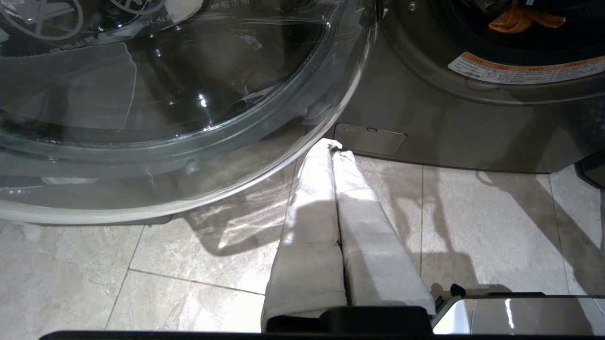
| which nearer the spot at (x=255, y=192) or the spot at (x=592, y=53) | The spot at (x=592, y=53). |
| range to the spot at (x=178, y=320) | 27.3 inches. |
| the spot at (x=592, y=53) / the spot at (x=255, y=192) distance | 27.8 inches. |
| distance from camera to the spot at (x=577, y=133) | 24.6 inches. |
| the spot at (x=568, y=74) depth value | 20.4 inches. |
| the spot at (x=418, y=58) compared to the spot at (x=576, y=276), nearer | The spot at (x=418, y=58). |
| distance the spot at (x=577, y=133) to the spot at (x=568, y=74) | 7.0 inches. |
